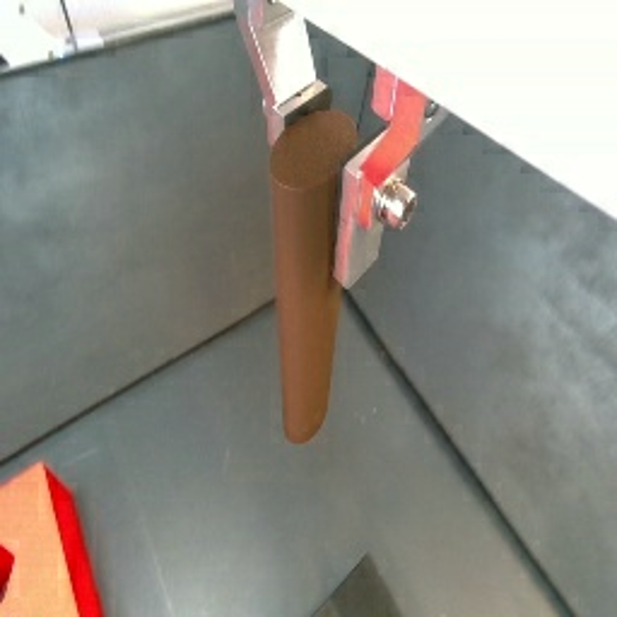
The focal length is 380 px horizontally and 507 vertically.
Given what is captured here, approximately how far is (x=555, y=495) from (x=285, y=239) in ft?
0.965

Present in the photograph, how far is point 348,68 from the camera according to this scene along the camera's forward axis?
416 millimetres

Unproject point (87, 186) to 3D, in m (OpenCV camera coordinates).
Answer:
(-0.182, -0.079, 0.319)

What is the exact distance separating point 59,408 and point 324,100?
1.029 feet

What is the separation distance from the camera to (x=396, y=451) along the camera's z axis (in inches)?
13.55

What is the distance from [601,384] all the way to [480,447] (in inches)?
3.80

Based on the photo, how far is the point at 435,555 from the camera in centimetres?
30.4

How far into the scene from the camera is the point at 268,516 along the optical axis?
31.1 cm

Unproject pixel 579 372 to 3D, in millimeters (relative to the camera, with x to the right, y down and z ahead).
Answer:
(218, 36, 293)

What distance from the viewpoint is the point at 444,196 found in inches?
14.31

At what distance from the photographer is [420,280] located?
14.69 inches

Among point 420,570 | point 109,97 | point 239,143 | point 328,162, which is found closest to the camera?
point 328,162

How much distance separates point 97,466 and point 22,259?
0.467ft

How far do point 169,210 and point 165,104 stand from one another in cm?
7.1

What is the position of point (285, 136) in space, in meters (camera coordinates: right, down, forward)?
(-0.005, -0.044, 0.127)

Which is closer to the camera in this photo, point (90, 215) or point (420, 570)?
point (420, 570)

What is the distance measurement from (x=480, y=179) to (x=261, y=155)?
0.210 meters

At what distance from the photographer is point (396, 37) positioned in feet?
0.256

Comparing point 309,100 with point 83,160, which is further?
point 83,160

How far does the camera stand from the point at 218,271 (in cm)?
37.7

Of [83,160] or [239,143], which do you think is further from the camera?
[239,143]

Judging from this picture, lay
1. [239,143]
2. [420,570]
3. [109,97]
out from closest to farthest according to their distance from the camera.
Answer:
1. [420,570]
2. [109,97]
3. [239,143]

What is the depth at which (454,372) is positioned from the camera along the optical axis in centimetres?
34.8
